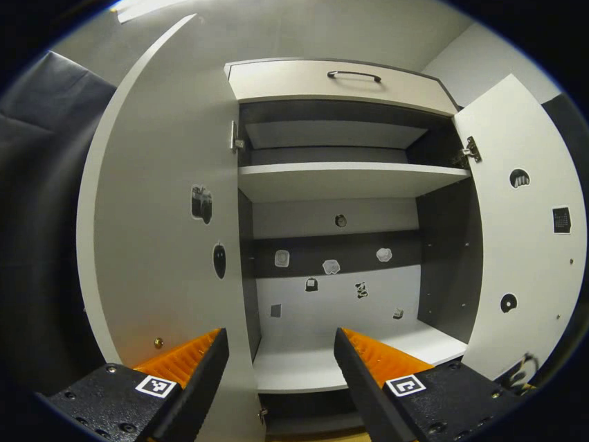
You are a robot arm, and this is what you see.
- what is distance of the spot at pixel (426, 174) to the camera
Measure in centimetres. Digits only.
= 38.7
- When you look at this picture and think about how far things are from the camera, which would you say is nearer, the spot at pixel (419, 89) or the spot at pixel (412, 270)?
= spot at pixel (419, 89)
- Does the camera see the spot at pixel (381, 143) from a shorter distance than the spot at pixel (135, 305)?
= no
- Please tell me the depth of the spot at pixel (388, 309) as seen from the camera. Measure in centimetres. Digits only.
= 54.6
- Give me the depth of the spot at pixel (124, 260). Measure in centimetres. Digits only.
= 8.8
